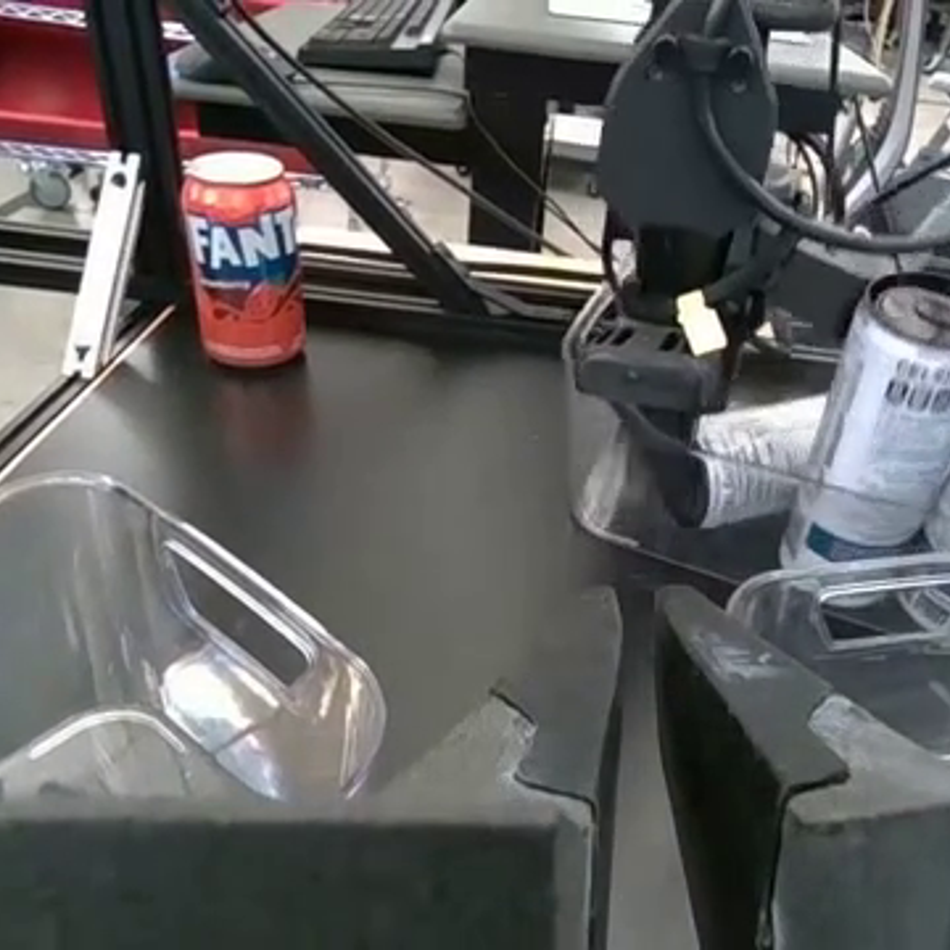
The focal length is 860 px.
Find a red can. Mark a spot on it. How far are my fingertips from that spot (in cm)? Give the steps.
Where the fingertips would meet: at (633, 626), depth ~ 10.9 cm
Red can: at (236, 196), depth ~ 49.3 cm
Ahead = object depth - fingertip depth = 49.3 - 10.9 = 38.4 cm
Right of the fingertips ~ -19.3 cm
Down from the fingertips ~ -18.3 cm
Distance = sqrt(ahead**2 + right**2 + down**2) = sqrt(38.4**2 + (-19.3)**2 + (-18.3)**2) = 46.7 cm
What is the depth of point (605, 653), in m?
0.083
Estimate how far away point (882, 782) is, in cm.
6.0
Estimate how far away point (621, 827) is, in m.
0.322
